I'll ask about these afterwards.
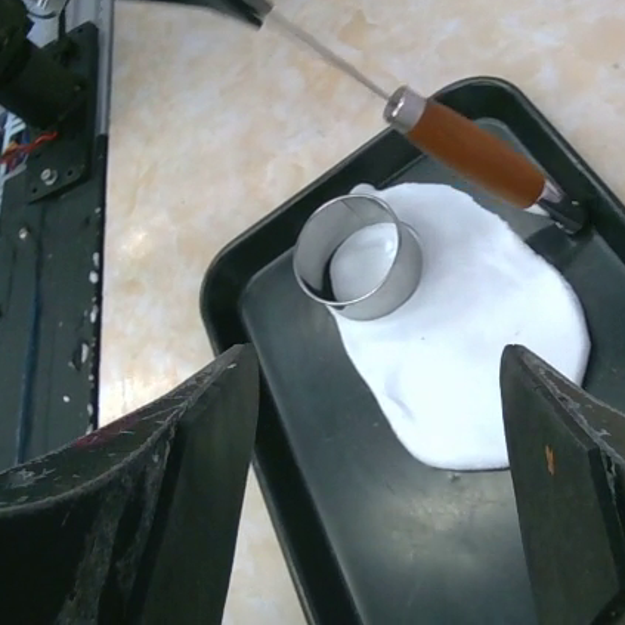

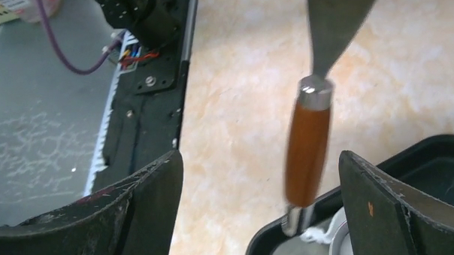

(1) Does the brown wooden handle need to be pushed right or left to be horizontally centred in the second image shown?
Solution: left
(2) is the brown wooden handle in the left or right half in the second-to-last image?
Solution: right
